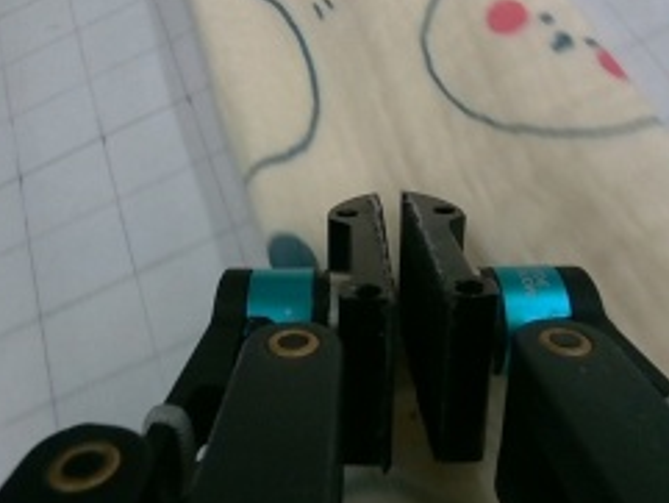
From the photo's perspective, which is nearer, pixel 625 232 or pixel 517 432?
pixel 517 432

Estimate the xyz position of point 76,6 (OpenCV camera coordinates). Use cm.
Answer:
(-7.3, -6.9, 16.7)

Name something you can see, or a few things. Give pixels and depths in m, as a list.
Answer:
- cloth [459, 29]: 0.131 m

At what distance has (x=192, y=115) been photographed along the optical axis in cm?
14.3

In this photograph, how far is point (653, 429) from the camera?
56mm

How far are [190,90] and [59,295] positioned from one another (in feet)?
0.187

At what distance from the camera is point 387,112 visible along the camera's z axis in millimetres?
130

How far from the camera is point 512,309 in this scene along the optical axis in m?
0.079

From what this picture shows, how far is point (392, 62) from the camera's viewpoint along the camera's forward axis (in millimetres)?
133

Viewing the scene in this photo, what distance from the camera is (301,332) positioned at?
7.2 centimetres

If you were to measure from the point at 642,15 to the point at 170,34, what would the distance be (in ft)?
0.368

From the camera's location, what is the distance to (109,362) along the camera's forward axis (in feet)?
0.409

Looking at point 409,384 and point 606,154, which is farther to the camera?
point 606,154

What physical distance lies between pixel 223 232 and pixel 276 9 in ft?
0.191

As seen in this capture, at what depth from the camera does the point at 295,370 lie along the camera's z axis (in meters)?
0.065

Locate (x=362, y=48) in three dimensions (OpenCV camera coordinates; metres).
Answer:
(0.006, -0.047, 0.137)

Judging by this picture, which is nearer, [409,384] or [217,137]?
[409,384]

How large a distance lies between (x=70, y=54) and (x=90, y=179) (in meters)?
0.042
